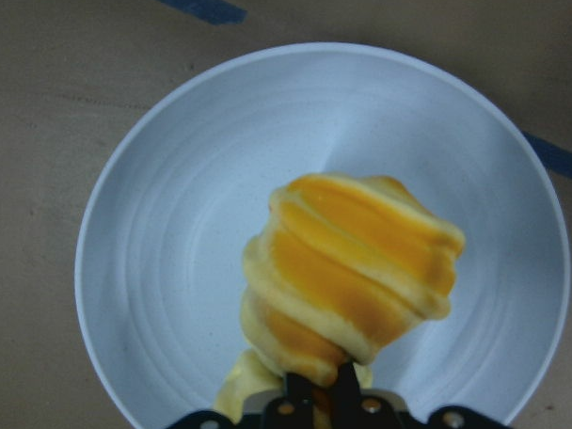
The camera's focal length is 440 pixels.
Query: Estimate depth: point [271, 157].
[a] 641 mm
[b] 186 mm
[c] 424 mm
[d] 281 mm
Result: [b]
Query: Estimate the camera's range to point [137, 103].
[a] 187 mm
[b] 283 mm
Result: [a]
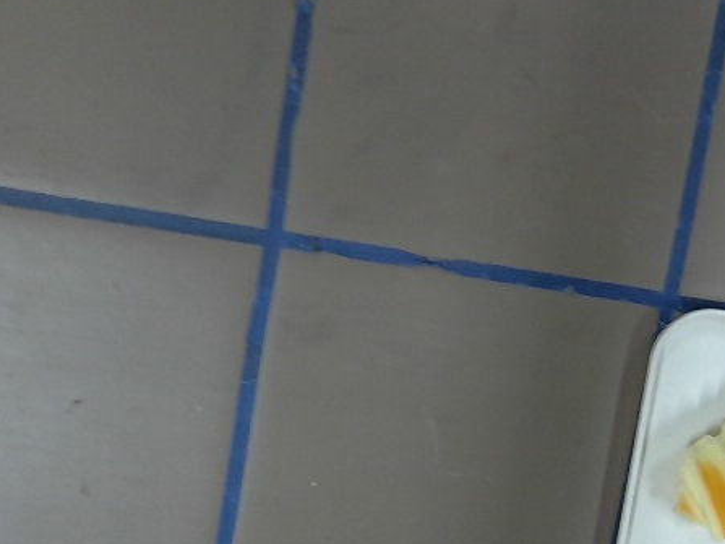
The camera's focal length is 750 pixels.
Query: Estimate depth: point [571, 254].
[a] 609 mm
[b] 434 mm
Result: [b]
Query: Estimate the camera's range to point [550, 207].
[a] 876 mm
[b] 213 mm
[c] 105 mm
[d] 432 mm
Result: [d]
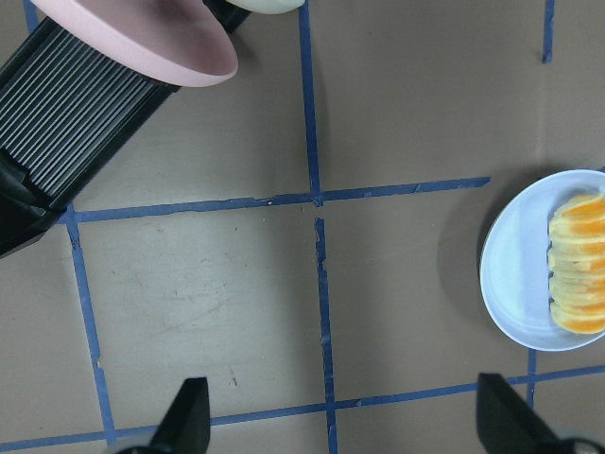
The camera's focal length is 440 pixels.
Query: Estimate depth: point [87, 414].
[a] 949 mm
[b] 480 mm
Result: [b]
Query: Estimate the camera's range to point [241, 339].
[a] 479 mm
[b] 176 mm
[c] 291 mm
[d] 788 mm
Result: [a]
